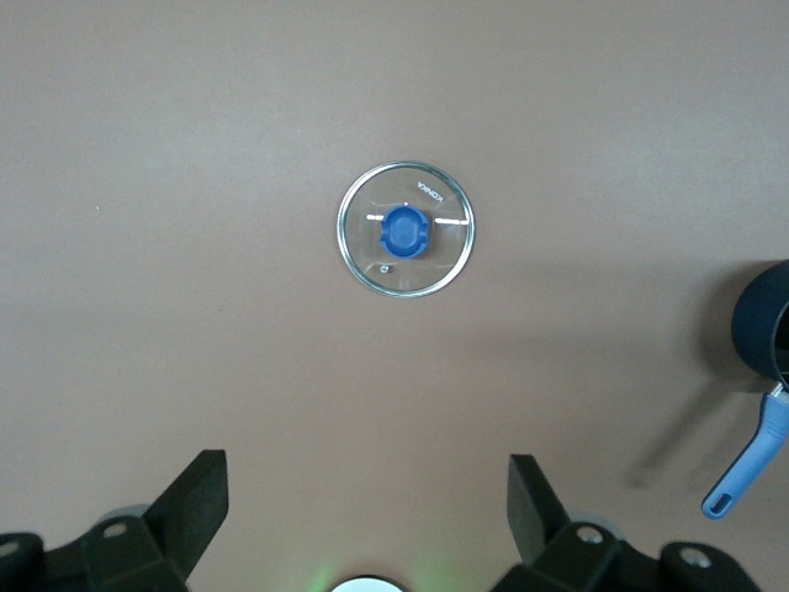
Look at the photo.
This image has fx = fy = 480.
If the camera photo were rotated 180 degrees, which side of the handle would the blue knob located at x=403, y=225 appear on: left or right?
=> right
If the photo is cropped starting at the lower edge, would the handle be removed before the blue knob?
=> yes
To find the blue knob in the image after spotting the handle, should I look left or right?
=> left
